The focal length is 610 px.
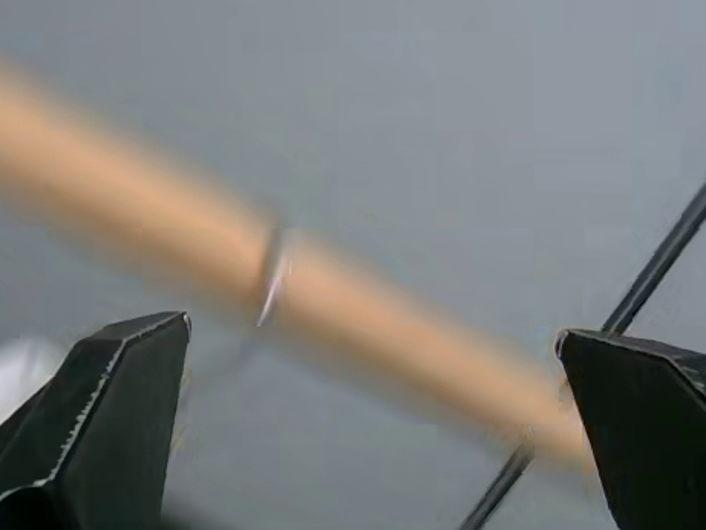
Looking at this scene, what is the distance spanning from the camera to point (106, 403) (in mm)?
69

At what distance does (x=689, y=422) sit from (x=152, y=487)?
0.236 ft

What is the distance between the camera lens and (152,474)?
8.5 centimetres

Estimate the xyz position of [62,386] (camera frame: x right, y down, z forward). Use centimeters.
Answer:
(-3.4, 1.4, 6.8)

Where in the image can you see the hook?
(271, 274)

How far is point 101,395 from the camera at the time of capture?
0.222 ft

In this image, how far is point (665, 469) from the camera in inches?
3.04

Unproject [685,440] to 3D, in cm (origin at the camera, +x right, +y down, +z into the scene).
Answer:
(4.1, 2.2, 7.4)

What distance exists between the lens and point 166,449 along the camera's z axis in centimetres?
9.4

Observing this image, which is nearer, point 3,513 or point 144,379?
point 3,513

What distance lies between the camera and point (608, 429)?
92 millimetres

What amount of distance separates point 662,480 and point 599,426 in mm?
17

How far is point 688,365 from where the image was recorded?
0.257 ft

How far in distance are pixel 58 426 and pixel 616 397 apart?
0.250 feet

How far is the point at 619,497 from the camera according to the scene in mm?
87
